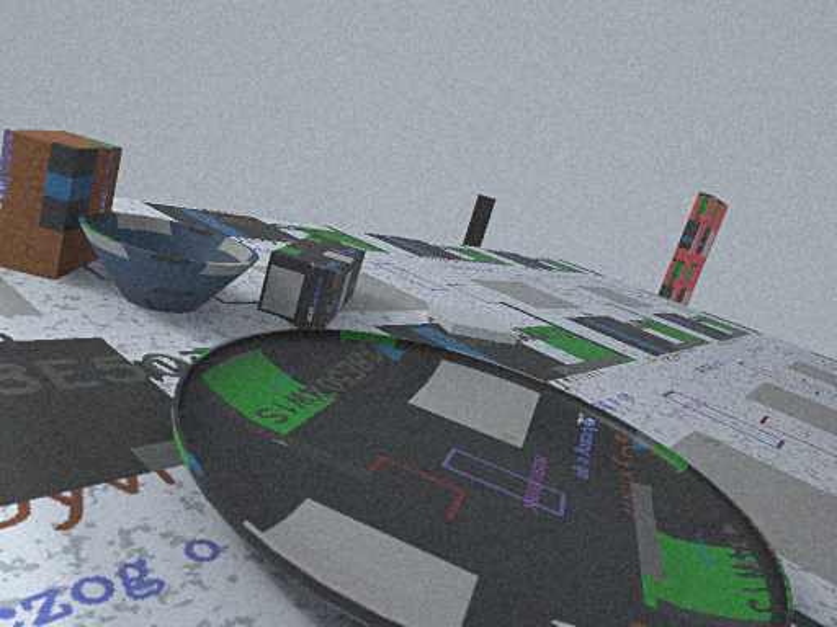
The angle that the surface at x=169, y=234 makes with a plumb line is 34°.
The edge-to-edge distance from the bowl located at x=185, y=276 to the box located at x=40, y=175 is 0.5 centimeters.
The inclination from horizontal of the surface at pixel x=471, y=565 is 0°.
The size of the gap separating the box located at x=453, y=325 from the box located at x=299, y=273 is 6.1 centimeters.
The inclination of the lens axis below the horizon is 13°.
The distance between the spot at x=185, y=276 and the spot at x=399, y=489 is 15.9 centimeters.
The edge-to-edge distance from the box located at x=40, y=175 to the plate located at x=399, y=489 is 12.0 centimeters.
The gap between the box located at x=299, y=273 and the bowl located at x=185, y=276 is 1.0 centimeters.
